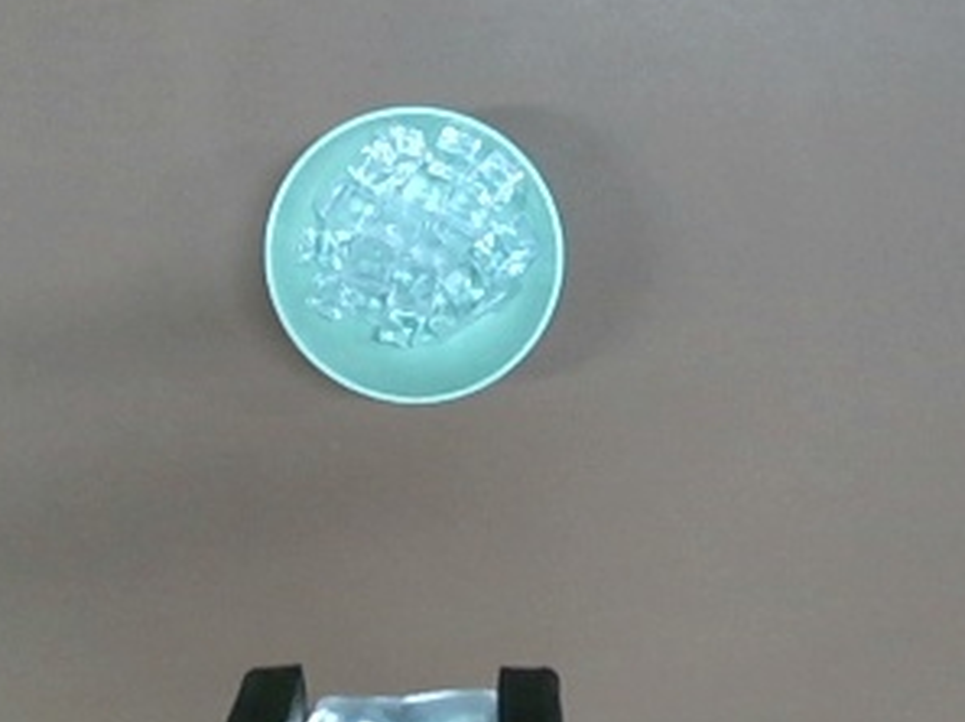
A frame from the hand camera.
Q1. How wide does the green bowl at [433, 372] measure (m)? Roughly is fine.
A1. around 0.13 m

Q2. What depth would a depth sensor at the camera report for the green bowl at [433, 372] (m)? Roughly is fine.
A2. around 0.59 m

